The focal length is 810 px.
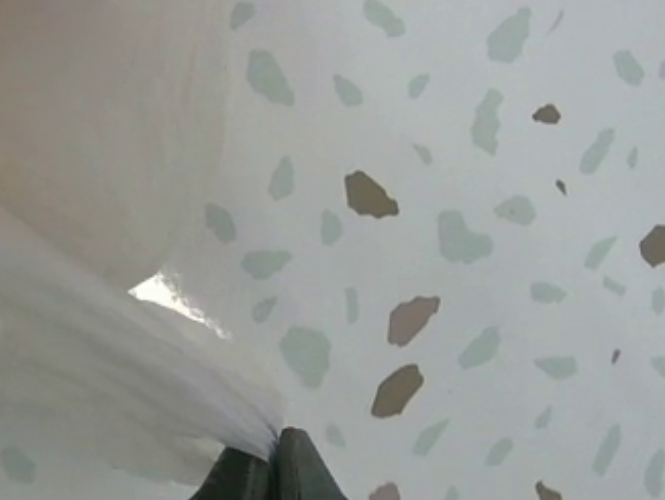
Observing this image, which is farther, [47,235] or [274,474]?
[47,235]

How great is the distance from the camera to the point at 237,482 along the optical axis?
11.1 cm

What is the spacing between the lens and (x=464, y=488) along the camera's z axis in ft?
0.867

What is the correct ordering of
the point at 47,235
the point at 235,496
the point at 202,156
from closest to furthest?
the point at 235,496, the point at 47,235, the point at 202,156

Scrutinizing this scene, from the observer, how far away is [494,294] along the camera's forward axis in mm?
264

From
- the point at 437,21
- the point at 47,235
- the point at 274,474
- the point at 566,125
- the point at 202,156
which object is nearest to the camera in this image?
the point at 274,474

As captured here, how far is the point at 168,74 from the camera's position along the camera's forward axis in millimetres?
210

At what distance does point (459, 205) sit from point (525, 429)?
0.267 ft

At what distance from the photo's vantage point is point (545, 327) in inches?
10.76

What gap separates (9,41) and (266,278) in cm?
9.0

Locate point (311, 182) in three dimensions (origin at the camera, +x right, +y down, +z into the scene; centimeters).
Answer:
(-0.6, -1.9, 23.4)

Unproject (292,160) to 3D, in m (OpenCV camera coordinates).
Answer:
(-0.012, -0.025, 0.231)

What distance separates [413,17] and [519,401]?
0.417ft

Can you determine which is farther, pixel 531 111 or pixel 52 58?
pixel 531 111

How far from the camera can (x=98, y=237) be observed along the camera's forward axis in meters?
0.197

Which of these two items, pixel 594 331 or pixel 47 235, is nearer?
pixel 47 235

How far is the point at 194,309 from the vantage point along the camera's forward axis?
0.727 feet

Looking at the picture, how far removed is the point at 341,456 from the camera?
244mm

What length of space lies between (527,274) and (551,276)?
1.0cm

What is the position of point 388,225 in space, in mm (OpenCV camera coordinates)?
(17, -7, 246)

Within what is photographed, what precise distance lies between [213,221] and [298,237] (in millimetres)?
26

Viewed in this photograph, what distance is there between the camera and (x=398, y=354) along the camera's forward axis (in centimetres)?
25.0
